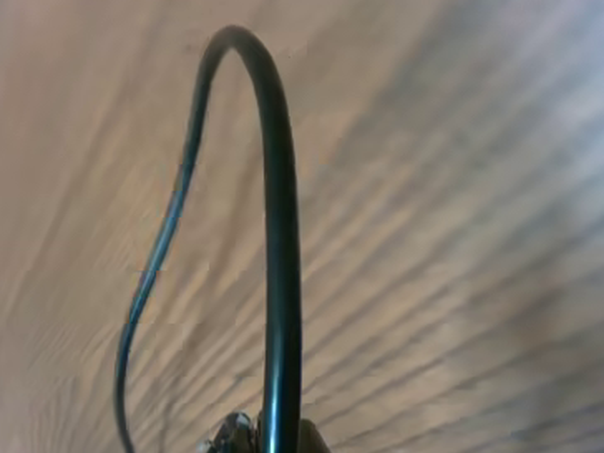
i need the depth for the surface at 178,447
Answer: 26.9 centimeters.
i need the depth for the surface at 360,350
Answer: 17.6 centimeters.
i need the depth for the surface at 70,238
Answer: 33.1 centimeters.
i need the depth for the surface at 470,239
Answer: 14.5 centimeters.
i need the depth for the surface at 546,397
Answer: 13.5 centimeters.
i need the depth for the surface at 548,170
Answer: 12.9 centimeters.
